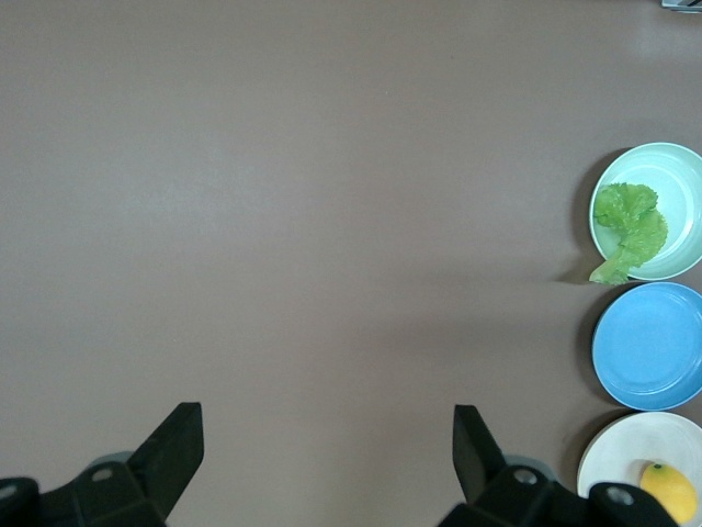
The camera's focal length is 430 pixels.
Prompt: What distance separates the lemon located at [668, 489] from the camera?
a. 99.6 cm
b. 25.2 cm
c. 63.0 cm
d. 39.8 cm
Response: c.

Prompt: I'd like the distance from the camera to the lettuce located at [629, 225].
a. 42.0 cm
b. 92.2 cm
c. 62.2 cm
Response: c.

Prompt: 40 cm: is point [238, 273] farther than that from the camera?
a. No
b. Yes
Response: b.

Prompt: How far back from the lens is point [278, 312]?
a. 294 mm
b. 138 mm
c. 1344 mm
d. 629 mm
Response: d.

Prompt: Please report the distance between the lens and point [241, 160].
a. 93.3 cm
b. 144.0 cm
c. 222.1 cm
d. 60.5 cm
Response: d.

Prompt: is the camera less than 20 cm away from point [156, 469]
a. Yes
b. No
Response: a.

